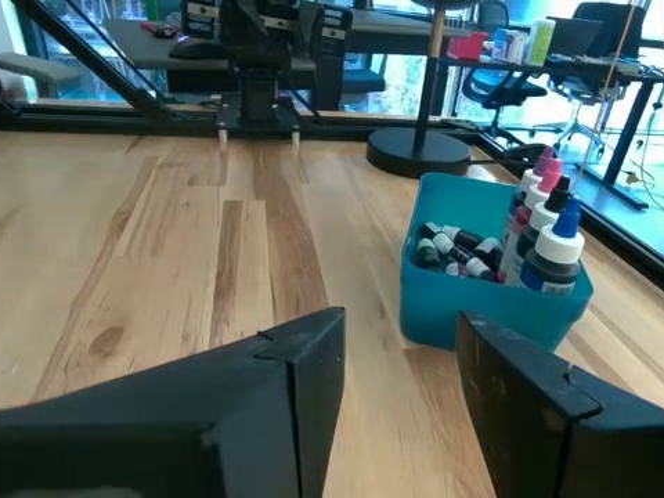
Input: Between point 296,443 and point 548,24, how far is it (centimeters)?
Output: My estimate is 272.8 centimeters.
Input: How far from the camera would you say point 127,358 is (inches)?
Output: Maybe 11.5 inches.
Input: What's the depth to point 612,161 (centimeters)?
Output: About 296.4 centimeters from the camera.
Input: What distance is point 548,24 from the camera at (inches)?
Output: Around 88.3 inches.
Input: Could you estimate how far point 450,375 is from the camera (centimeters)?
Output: I'd estimate 29.3 centimeters.
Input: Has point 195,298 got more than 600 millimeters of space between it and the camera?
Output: no
